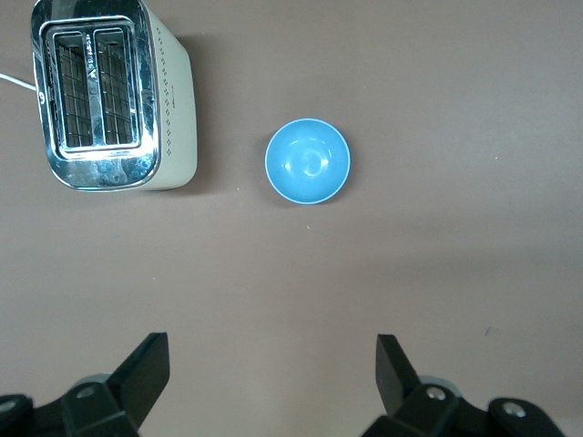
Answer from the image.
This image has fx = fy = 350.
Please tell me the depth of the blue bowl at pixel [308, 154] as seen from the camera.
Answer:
595 mm
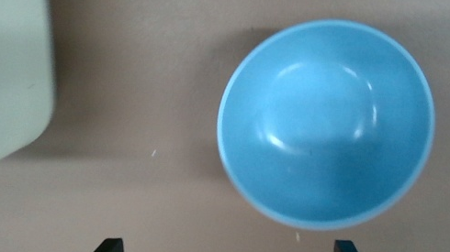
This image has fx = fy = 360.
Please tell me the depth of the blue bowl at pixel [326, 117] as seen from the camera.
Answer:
262 mm
